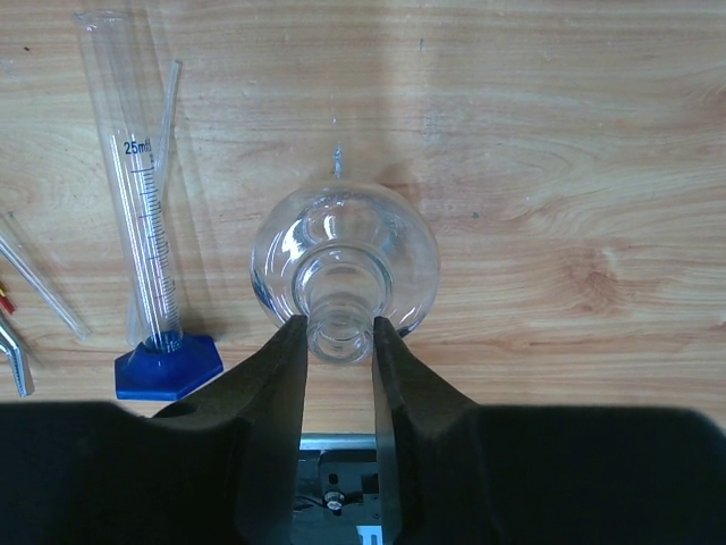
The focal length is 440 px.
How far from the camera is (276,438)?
9.0 cm

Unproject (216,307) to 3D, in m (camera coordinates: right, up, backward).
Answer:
(-0.080, -0.021, -0.247)

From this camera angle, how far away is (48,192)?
218mm

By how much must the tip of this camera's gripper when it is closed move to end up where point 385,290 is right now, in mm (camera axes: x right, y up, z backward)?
(16, 12, -21)

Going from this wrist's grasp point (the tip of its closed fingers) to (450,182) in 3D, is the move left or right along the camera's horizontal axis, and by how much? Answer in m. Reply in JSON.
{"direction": "right", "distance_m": 0.050}

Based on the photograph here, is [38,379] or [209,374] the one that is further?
[38,379]

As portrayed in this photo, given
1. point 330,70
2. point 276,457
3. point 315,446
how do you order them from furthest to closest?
point 315,446 > point 330,70 > point 276,457

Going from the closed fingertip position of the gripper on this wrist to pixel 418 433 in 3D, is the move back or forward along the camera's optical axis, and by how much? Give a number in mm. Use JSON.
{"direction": "back", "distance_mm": 102}

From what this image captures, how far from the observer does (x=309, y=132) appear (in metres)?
0.20

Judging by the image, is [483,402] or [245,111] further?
[483,402]

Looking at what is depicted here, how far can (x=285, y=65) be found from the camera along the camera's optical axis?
18.8cm

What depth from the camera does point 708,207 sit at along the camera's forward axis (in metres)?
0.21

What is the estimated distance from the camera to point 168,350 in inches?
8.78

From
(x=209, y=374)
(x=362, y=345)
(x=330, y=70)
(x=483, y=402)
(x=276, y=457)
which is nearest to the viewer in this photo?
(x=276, y=457)

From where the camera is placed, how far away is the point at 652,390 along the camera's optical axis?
26.7 cm

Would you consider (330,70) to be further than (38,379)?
No

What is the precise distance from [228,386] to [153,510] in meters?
0.04

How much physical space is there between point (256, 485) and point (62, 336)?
0.803 ft

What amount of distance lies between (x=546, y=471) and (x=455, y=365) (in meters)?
0.24

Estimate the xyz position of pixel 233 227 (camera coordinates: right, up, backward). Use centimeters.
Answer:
(-6.4, 2.1, -22.4)

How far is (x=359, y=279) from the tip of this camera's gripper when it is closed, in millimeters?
25

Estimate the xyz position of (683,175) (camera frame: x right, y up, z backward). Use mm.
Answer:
(152, 44, -205)

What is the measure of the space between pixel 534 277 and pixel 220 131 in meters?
0.17

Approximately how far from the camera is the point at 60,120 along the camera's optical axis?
0.661 ft

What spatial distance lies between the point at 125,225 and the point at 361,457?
0.20 metres

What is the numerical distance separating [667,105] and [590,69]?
3.9 cm

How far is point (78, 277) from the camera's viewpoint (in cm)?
24.0
